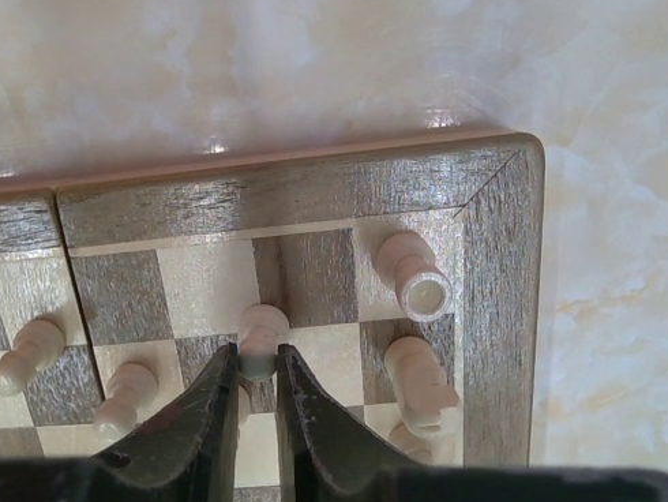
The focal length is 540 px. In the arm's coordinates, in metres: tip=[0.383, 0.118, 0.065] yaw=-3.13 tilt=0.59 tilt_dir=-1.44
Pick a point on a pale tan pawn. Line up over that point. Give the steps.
Pale tan pawn: pixel (41, 341)
Spot straight below the gripper: (260, 350)
Gap right in the picture ≈ -0.070 m
Gap up in the picture ≈ -0.004 m
Picture right, in the arm's axes = (cos(yaw), sin(yaw)) = (cos(-3.13), sin(-3.13)) = (-1.000, -0.012)
Picture up, in the arm's axes = (-sin(yaw), cos(yaw)) = (0.012, -1.000)
Move = gap right × picture right + gap up × picture up = -0.070 × (-1.000, -0.012) + (-0.004) × (0.012, -1.000) = (0.070, 0.005) m
Goal = tip + move = (0.383, 0.118) + (0.070, 0.005) = (0.453, 0.123) m
Distance to move = √(0.070² + 0.005²) = 0.070 m
Lined up before moving (within 0.02 m)? 0.070 ≥ 0.02, so no
